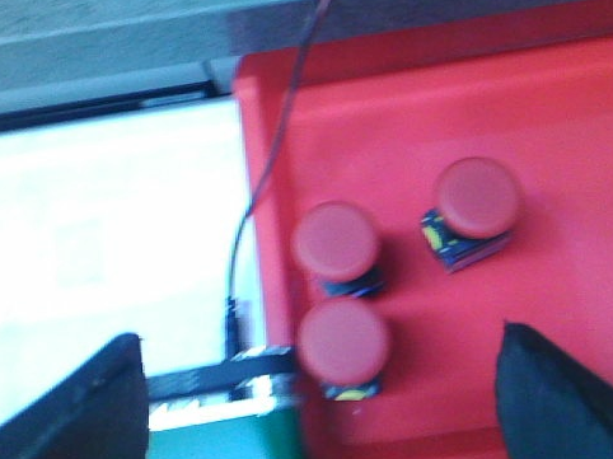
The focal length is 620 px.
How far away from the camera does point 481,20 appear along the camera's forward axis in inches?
13.67

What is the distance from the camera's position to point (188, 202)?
376 mm

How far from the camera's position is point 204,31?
0.314 m

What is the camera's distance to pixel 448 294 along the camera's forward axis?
34.0cm

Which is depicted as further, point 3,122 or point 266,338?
point 3,122

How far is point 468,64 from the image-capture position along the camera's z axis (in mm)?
381

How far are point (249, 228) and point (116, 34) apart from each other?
125mm

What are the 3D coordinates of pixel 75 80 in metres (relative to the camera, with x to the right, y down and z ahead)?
(-0.134, -0.087, 0.366)

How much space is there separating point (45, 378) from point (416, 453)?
0.664 ft

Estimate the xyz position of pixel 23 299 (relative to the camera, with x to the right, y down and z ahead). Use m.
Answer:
(-0.162, 0.040, 0.367)

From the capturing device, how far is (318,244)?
0.905 ft

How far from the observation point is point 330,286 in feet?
1.013

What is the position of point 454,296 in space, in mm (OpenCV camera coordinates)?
(80, 36, 339)

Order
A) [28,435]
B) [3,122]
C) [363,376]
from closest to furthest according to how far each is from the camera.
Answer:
[28,435] < [363,376] < [3,122]

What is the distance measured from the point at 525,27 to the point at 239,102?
17.1 cm

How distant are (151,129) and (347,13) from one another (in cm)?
15.1

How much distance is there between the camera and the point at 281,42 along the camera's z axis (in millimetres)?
330

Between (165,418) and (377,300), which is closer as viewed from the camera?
(165,418)

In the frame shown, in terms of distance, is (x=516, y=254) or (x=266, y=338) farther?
(x=516, y=254)

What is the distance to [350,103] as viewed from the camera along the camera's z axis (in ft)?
1.255

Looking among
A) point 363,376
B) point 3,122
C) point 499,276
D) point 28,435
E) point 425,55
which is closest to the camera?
point 28,435

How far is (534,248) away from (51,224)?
28.1 cm

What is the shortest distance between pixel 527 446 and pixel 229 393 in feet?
0.604
